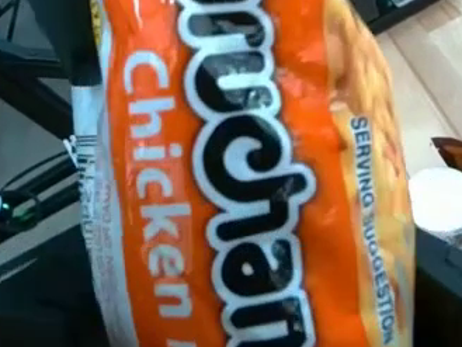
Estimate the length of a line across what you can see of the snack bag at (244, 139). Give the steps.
True size ~ 4.4 cm
Opposite edges: (96, 144), (397, 134)
Size in pixels = sqrt((397 - 96)**2 + (144 - 134)**2) = 301 px
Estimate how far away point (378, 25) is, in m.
0.52
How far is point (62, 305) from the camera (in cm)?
5.9
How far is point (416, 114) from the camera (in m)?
0.45
